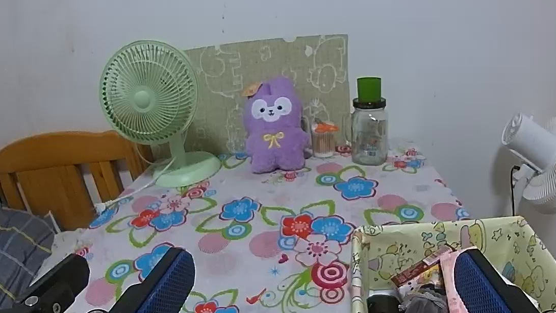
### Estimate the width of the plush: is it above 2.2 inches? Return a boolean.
true

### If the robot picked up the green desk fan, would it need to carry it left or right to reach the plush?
right

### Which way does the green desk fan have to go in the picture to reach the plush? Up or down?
down

